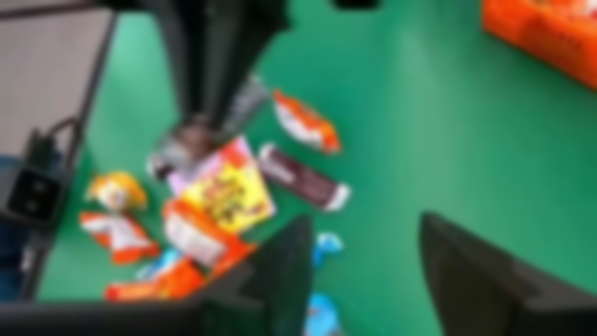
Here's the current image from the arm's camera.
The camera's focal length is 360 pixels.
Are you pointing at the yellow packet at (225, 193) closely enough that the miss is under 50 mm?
No

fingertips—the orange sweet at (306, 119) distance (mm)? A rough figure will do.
212

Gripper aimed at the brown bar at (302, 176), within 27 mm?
No

